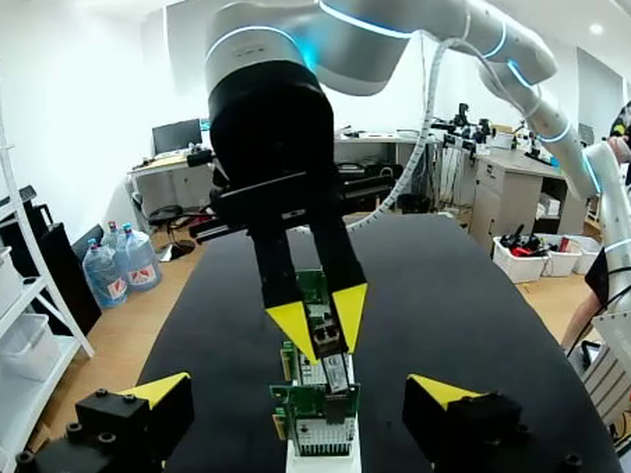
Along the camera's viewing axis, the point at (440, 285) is 0.53 m out.
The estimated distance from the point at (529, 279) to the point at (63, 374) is 3.07 m.
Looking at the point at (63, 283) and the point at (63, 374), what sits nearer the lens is the point at (63, 374).
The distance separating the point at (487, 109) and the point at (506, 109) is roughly 0.25 m.
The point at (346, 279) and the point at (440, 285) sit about 0.42 m from each other.
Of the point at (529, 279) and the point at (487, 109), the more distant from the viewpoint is the point at (487, 109).
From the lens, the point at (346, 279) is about 0.18 m away.
